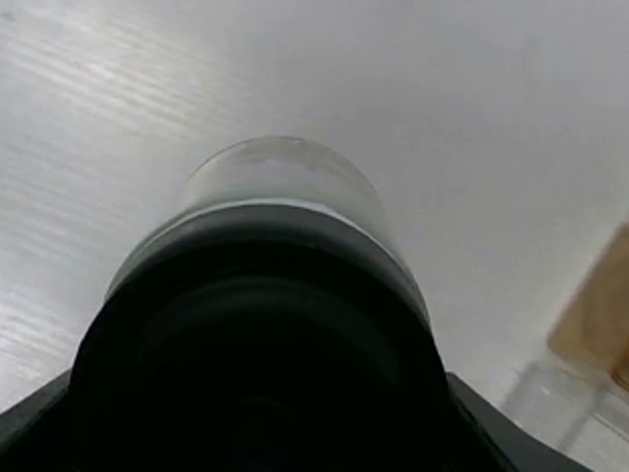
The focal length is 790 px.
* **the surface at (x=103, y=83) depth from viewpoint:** 33.2 cm
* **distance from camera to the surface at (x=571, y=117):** 37.6 cm
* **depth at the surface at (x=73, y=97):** 33.0 cm
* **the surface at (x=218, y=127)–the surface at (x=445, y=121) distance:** 10.3 cm
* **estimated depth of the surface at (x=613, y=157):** 38.2 cm
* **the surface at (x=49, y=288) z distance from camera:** 33.3 cm
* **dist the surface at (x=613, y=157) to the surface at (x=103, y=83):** 23.8 cm
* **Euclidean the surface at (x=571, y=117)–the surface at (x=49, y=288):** 25.1 cm
